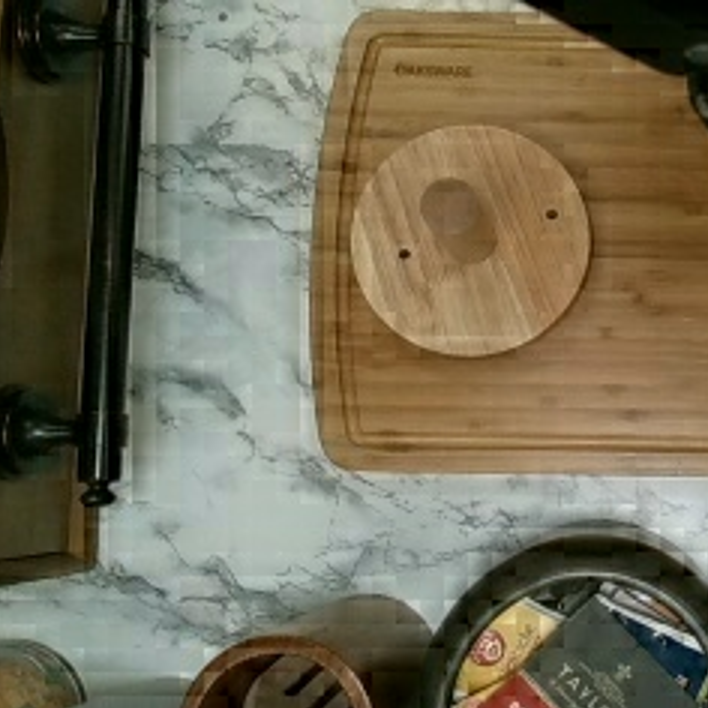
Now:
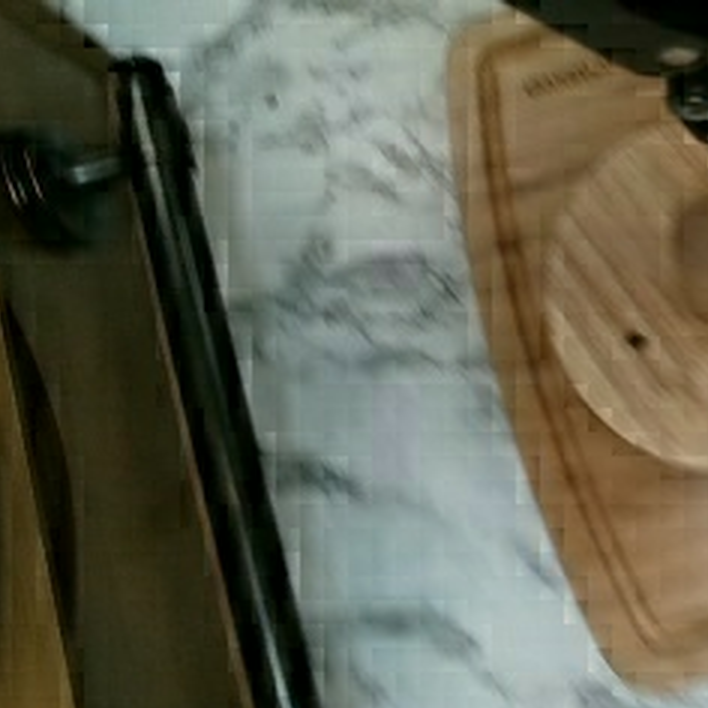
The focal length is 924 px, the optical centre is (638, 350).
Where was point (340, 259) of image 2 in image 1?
[234, 138]
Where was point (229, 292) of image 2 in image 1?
[148, 139]
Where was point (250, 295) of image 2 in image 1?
[164, 144]
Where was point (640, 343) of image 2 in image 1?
[406, 257]
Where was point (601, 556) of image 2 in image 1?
[340, 382]
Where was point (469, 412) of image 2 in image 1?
[288, 268]
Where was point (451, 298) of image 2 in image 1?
[301, 189]
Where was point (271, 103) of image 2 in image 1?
[221, 16]
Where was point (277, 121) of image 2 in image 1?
[221, 30]
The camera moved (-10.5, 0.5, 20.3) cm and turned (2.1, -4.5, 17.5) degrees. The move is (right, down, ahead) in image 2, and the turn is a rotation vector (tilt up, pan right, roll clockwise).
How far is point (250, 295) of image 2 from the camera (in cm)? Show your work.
In image 1: (164, 144)
Lens distortion: small
With the camera's turn undone = (164, 144) rotated by (-2.1, 4.5, -17.5) degrees = (221, 320)
Disparity in x = 221 - 250 = -29 px
Pixels from centre = 221 - 638 = -417 px
Depth = (focal length * move right - pixels from centre * move ahead) / disparity = (924 * (-10.5) - (-417) * 20.3) / (-29) = (-9702 - (-8465.1)) / (-29) = -1236.9 / (-29) = 42.7 cm
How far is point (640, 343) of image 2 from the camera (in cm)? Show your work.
In image 1: (406, 257)
Lens distortion: small
With the camera's turn undone = (406, 257) rotated by (-2.1, 4.5, -17.5) degrees = (469, 354)
Disparity in x = 469 - 640 = -171 px
Pixels from centre = 469 - 638 = -169 px
Depth = (focal length * move right - pixels from centre * move ahead) / disparity = (924 * (-10.5) - (-169) * 20.3) / (-171) = (-9702 - (-3430.7)) / (-171) = -6271.3 / (-171) = 36.7 cm
